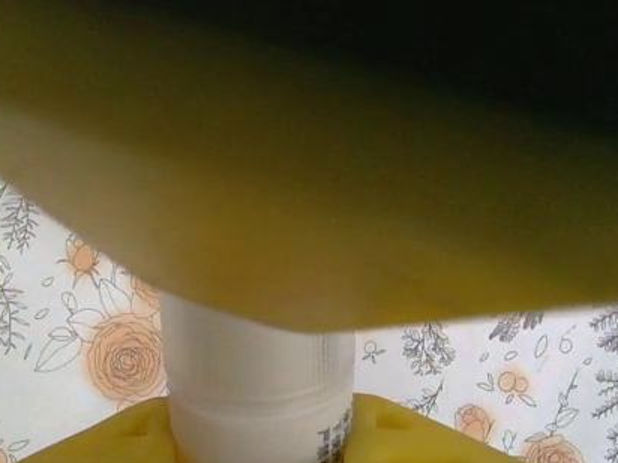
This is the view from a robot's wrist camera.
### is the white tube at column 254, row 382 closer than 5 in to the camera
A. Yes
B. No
A.

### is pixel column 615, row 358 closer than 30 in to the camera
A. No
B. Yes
B.

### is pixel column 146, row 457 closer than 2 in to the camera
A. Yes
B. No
B.

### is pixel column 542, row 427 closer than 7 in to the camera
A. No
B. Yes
A.

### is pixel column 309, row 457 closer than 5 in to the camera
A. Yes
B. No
A.

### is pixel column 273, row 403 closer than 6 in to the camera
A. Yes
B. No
A.

